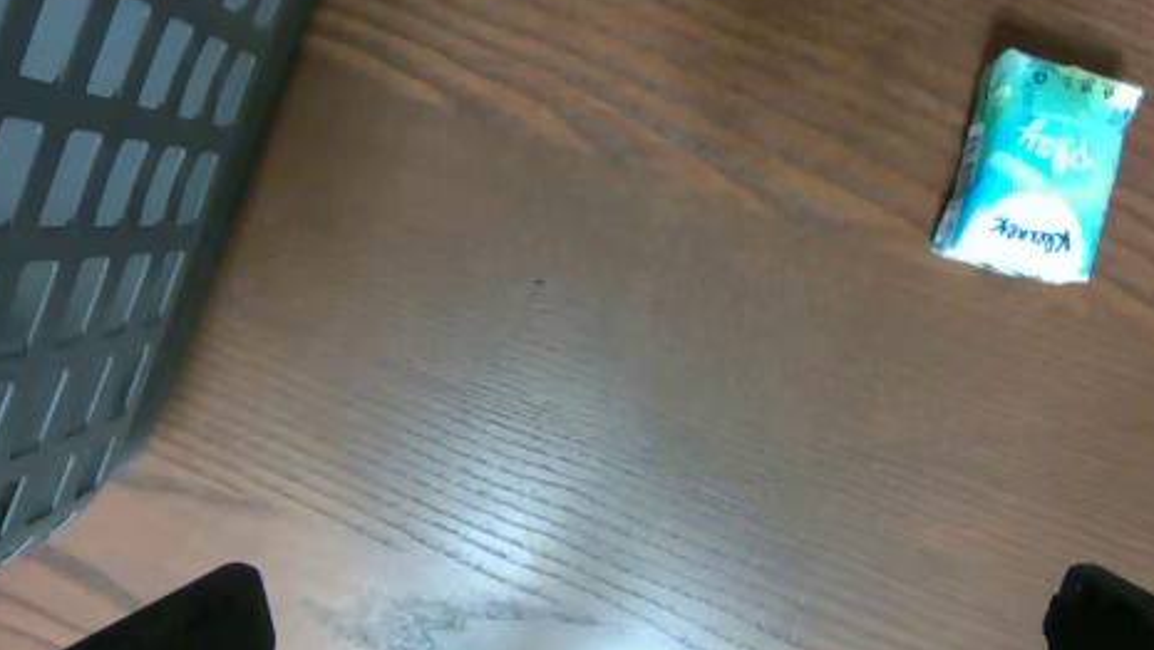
<question>Where would you grab the grey basket at [80, 8], its right or left side, to pull it out toward the nearest side edge of the image? Return JSON.</question>
<answer>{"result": "left"}</answer>
<question>Suppose the right side of the image were blacked out. Would the part of the grey basket at [80, 8] be hidden? Return JSON.</question>
<answer>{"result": "no"}</answer>
<question>Which way should the teal tissue pack slide to reach the nearer side edge of the photo, left or right? Return JSON.</question>
<answer>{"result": "right"}</answer>
<question>Suppose you stand behind the camera facing the same way. Which shoulder, left or right, is the teal tissue pack closer to? Return JSON.</question>
<answer>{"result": "right"}</answer>
